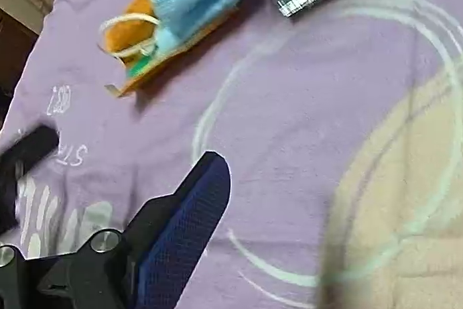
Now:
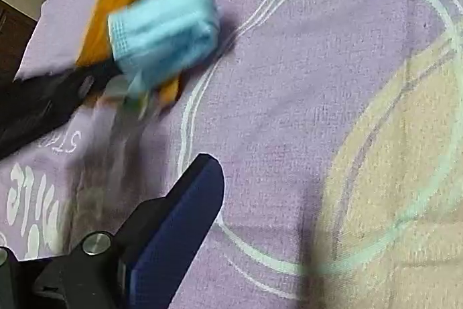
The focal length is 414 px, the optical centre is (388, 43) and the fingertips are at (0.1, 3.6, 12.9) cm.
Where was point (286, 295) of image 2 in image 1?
[294, 303]
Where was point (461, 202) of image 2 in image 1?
[457, 220]
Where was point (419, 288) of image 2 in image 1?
[419, 296]
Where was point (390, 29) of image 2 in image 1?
[395, 62]
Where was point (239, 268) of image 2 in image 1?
[249, 279]
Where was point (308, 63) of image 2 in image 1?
[317, 92]
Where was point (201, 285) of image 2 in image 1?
[211, 296]
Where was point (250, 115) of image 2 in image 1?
[260, 139]
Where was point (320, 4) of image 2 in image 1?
[328, 38]
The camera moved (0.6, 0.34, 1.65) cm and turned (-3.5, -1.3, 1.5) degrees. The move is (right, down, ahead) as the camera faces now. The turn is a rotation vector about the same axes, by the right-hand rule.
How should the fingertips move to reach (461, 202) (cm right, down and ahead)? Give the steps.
In image 1: (457, 220)
Lens distortion: too large to triangulate
Estimated depth ~ 11.9 cm
Right of the camera ~ 2.3 cm
Down from the camera ~ 4.9 cm
From the fingertips = (right, down, depth) - fingertips = (2.3, 4.9, 11.9) - (0.1, 3.6, 12.9) = (2.2, 1.3, -1.0) cm
Between the fingers? maybe
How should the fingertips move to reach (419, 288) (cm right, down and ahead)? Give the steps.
In image 1: (419, 296)
Lens distortion: too large to triangulate
Estimated depth ~ 11.0 cm
Right of the camera ~ 1.0 cm
Down from the camera ~ 7.5 cm
From the fingertips = (right, down, depth) - fingertips = (1.0, 7.5, 11.0) - (0.1, 3.6, 12.9) = (0.9, 3.9, -1.9) cm
Between the fingers? no
